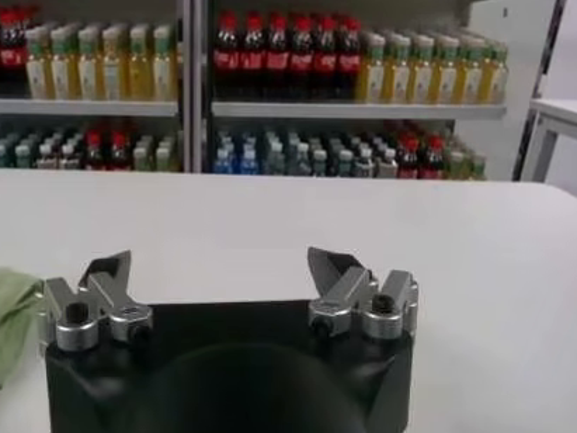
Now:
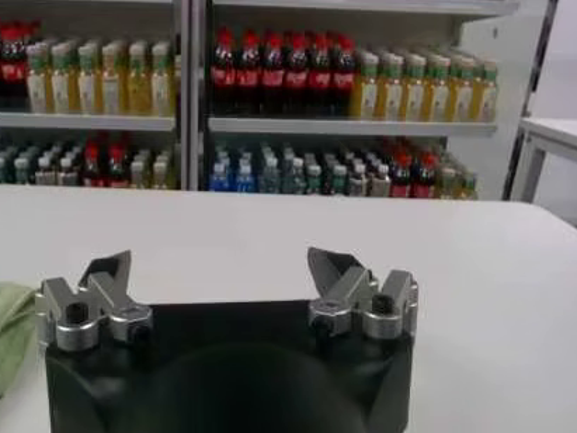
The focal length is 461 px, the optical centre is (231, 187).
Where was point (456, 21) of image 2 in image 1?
[465, 1]
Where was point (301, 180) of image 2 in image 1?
[306, 165]
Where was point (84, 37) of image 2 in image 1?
[84, 20]
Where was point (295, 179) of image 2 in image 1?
[300, 164]
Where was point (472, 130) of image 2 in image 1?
[481, 112]
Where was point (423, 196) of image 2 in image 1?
[431, 178]
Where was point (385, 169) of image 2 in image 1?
[392, 153]
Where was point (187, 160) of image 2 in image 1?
[190, 148]
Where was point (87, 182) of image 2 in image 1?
[89, 168]
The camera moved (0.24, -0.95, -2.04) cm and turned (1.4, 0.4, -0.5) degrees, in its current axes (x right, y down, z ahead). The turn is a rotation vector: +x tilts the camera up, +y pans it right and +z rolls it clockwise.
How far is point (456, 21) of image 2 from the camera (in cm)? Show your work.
Same point in image 1: (465, 1)
Lens distortion: small
Corrected for the turn = (465, 1) rotated by (-1.4, -0.4, 0.5) degrees = (460, 17)
Disparity in x = 460 − 456 = 4 px, too small to triangulate
Depth by eye ≈ 156.9 cm
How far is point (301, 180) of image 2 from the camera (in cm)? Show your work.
Same point in image 1: (306, 165)
Lens distortion: small
Corrected for the turn = (306, 165) rotated by (-1.4, -0.4, 0.5) degrees = (303, 177)
Disparity in y = 177 − 180 = -3 px, too small to triangulate
Depth by eye ≈ 139.4 cm
